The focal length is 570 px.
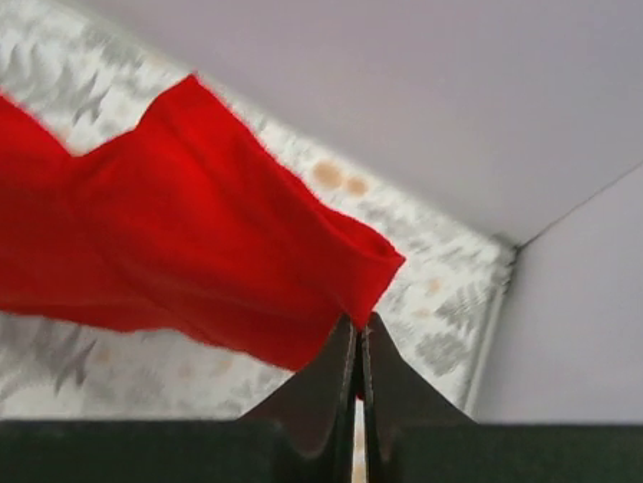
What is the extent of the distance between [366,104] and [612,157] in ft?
0.926

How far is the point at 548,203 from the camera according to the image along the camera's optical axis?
0.679 m

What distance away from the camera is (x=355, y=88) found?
0.658m

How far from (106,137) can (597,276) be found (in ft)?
1.835

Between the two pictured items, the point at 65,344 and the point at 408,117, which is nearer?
the point at 65,344

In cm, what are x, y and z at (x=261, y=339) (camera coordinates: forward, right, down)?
(17.6, -1.8, 3.0)

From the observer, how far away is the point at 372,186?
73.8 cm

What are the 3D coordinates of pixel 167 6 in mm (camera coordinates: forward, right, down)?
(678, -180, -275)

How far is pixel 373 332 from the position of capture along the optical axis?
0.126m

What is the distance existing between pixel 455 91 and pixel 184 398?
0.426m

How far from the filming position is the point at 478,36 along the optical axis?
53.7 centimetres

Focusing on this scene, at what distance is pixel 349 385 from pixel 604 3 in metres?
0.491

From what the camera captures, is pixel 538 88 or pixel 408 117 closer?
pixel 538 88

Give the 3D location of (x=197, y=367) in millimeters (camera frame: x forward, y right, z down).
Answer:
(584, -126, 128)

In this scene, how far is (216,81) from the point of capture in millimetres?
745

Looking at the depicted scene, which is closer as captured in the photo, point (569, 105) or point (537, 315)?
point (569, 105)

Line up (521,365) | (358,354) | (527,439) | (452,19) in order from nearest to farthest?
1. (527,439)
2. (358,354)
3. (452,19)
4. (521,365)

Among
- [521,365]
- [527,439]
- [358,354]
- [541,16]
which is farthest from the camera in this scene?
[521,365]

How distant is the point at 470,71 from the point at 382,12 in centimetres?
10.7

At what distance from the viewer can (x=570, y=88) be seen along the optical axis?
1.771 feet

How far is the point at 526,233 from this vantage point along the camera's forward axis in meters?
0.741

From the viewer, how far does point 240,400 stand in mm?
582

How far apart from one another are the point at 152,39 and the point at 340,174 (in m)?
0.290
